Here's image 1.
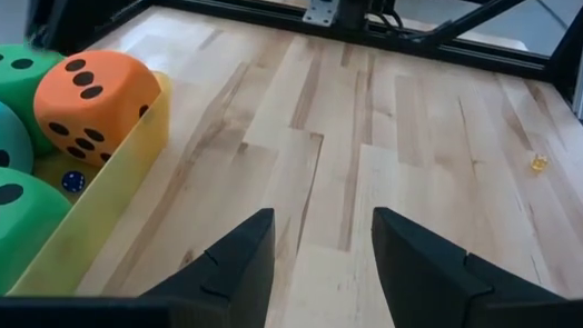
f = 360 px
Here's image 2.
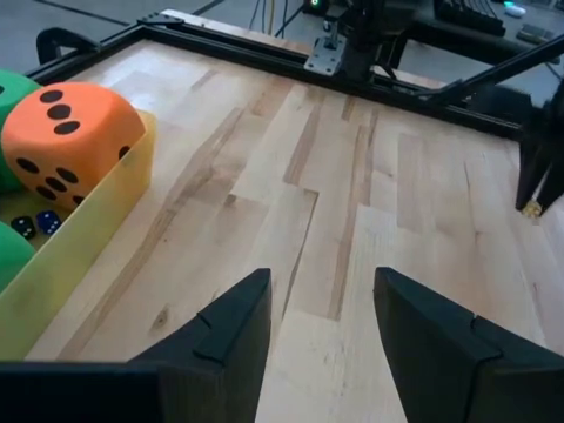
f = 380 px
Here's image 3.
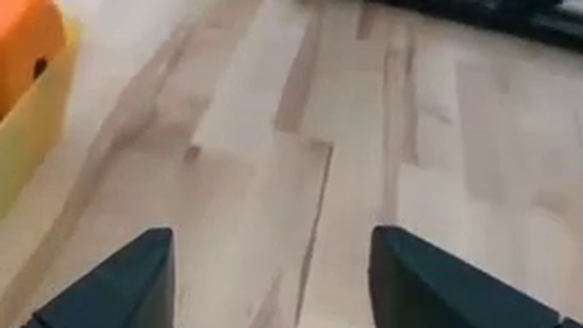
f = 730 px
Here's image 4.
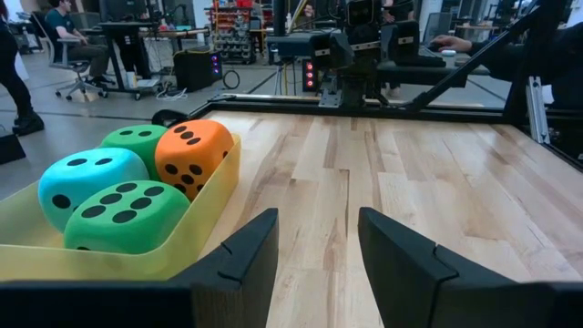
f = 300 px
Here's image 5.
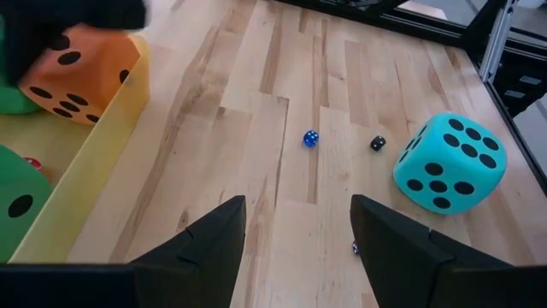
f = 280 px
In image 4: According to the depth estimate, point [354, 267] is 29.2 cm from the camera.
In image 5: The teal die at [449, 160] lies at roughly 26.5 cm from the camera.
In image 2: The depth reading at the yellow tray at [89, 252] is 29.1 cm.
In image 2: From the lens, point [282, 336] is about 28.1 cm away.
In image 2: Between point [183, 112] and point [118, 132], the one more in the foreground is point [118, 132].
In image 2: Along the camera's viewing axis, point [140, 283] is 29.5 cm out.
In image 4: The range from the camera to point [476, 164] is 49.0 cm.
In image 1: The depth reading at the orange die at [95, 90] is 29.4 cm.
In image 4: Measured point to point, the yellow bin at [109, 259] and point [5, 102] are 486.1 cm apart.
